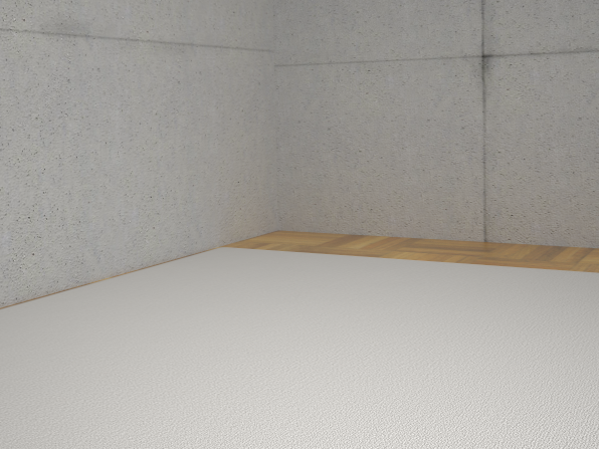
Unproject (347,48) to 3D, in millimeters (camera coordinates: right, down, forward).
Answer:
(300, -1104, 5516)

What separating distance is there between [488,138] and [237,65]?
1.57 metres

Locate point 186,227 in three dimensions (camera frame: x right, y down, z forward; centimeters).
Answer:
(-63, 2, 499)

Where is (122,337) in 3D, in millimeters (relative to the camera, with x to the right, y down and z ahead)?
(-653, 412, 3302)

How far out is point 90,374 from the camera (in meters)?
2.86

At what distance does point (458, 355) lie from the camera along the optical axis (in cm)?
299

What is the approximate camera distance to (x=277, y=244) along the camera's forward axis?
5341mm

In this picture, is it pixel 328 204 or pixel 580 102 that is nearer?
pixel 580 102

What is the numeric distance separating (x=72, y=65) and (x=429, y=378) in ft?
7.65

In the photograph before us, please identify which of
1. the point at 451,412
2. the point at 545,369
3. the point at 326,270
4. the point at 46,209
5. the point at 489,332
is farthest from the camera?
the point at 326,270

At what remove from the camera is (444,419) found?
2.40m

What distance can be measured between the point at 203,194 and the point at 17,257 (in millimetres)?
1452

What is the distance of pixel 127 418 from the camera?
2.46 metres

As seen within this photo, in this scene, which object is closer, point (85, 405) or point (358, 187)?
point (85, 405)

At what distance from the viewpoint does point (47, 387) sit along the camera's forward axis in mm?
2738

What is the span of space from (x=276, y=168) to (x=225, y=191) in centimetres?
64

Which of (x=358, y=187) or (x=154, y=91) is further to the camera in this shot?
(x=358, y=187)

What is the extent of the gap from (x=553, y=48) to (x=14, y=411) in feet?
11.8

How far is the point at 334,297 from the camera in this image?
12.7 feet

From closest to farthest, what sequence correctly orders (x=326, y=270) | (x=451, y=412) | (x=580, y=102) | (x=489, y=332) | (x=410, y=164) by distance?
(x=451, y=412) → (x=489, y=332) → (x=326, y=270) → (x=580, y=102) → (x=410, y=164)

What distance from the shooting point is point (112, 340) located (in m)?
3.26

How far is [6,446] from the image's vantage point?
2.27m

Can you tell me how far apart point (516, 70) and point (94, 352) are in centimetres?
305
